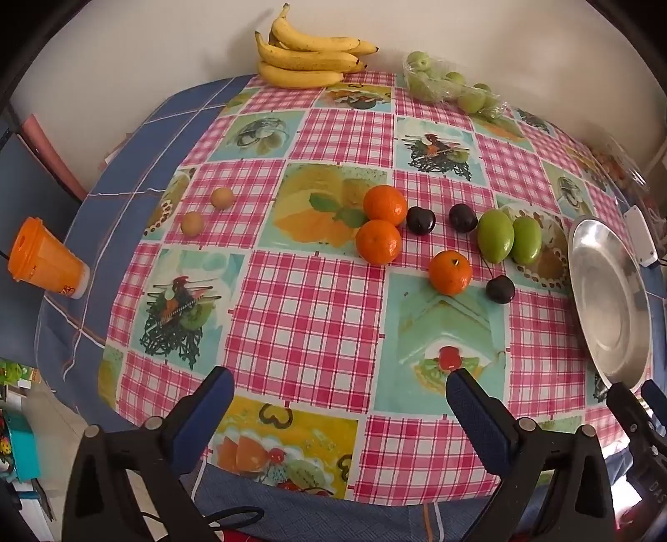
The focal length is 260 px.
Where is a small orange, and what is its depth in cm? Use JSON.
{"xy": [383, 202], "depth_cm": 20.9}
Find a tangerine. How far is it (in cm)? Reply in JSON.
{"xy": [450, 272], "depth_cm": 18.8}
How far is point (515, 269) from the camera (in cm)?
21.7
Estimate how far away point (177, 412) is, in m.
0.068
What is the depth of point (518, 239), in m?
0.201
